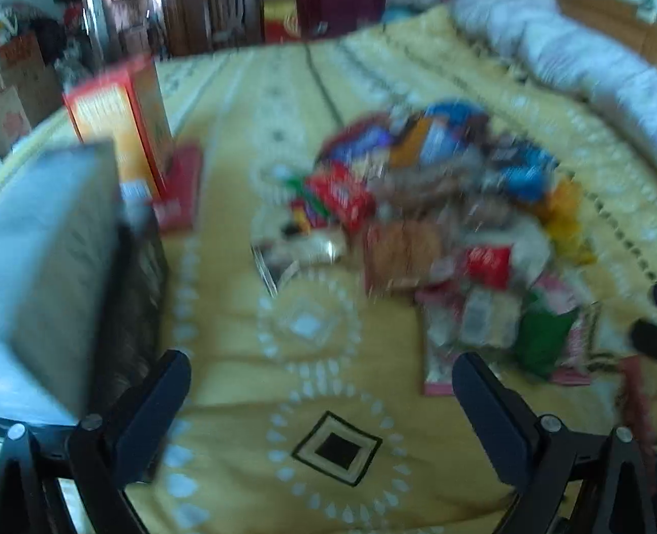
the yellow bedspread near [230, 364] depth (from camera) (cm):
17.5
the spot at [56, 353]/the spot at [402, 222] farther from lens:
spot at [402, 222]
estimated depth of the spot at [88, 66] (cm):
120.4
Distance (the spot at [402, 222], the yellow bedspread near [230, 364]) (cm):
15.6
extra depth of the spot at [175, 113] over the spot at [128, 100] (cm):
27.9
